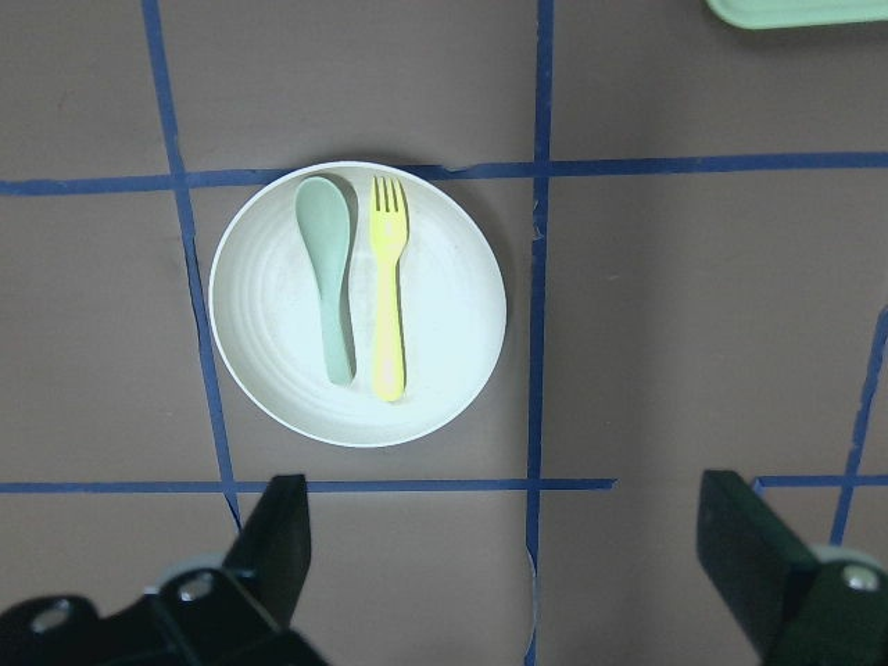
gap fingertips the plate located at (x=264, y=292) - 332mm
